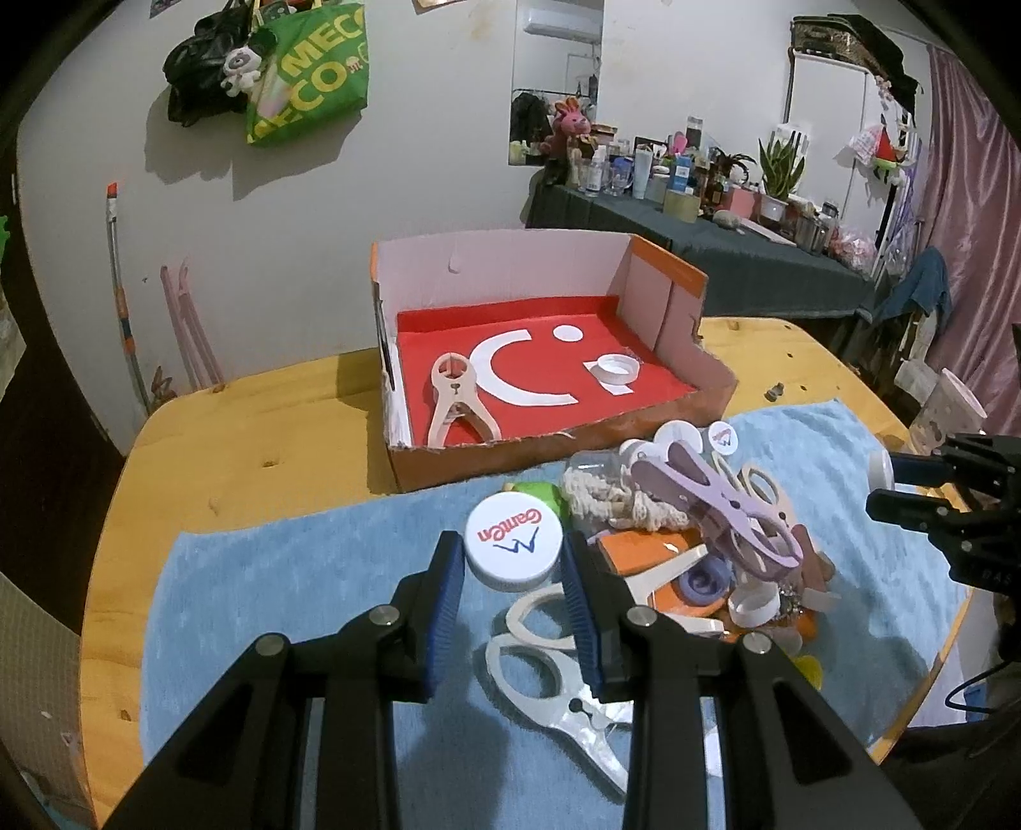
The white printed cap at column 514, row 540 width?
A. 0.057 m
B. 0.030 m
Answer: B
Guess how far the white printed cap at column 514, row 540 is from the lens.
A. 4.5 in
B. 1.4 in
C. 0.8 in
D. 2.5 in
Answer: A
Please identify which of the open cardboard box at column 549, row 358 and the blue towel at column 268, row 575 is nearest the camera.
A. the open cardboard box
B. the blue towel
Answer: B
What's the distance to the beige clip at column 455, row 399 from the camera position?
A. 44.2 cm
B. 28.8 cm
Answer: B
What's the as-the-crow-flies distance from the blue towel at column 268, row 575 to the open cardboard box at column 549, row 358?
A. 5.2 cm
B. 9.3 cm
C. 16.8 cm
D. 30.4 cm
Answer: D
